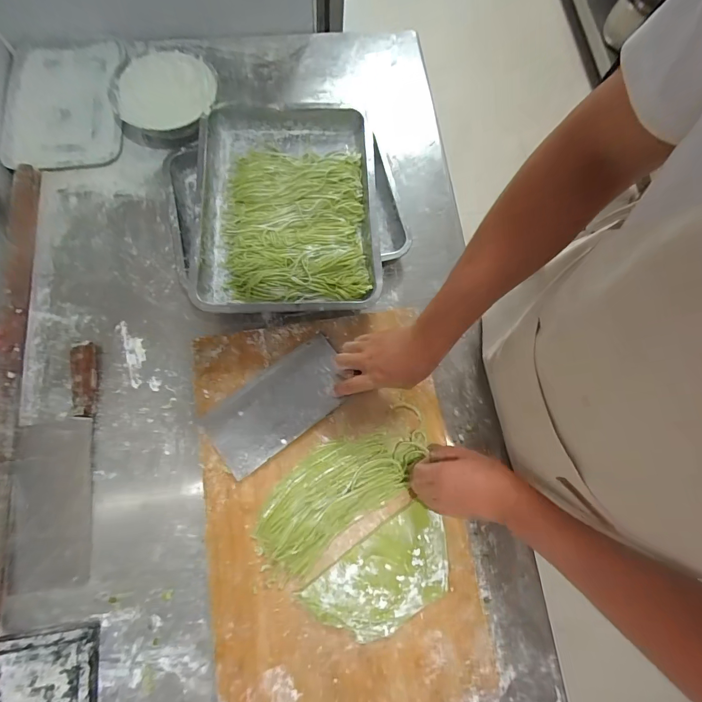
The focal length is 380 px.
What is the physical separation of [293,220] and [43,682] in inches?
28.94

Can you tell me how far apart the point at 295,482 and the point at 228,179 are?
1.739ft

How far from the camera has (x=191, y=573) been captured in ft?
1.796

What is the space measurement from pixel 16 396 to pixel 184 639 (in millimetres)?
451

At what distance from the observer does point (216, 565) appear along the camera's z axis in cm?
53.4

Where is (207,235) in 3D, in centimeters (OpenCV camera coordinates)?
(-23.8, -19.1, 62.3)

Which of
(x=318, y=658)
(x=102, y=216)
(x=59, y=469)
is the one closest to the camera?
(x=318, y=658)

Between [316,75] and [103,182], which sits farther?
[316,75]

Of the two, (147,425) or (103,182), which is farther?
(103,182)

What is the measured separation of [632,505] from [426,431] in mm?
325

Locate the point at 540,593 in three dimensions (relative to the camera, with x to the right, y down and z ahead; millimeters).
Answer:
(285, 364, 566)

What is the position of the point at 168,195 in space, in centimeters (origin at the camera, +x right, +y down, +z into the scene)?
(-32.6, -27.8, 67.3)

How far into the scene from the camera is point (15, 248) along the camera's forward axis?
2.231 feet

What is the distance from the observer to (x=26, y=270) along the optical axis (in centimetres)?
67.3

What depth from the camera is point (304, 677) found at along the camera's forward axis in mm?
502

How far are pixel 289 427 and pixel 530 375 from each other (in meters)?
0.345

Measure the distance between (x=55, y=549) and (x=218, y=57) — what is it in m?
0.999

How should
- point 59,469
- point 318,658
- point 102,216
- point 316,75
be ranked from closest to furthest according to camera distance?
point 318,658
point 59,469
point 102,216
point 316,75

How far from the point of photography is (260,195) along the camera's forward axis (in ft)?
2.122

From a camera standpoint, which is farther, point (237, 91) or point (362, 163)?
point (237, 91)

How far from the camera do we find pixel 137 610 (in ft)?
1.761

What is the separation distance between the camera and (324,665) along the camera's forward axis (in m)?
0.504

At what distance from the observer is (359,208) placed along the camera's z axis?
63.6 cm
